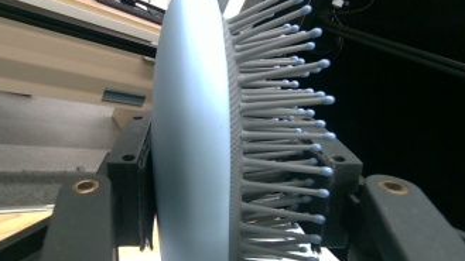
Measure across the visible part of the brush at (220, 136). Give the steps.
True span ≈ 5.2 cm
Edges: (151, 136), (334, 136)
Span in pixels = 334 − 151 = 183 px
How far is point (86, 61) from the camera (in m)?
1.270
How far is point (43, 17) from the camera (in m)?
0.823
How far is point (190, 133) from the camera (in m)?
0.072
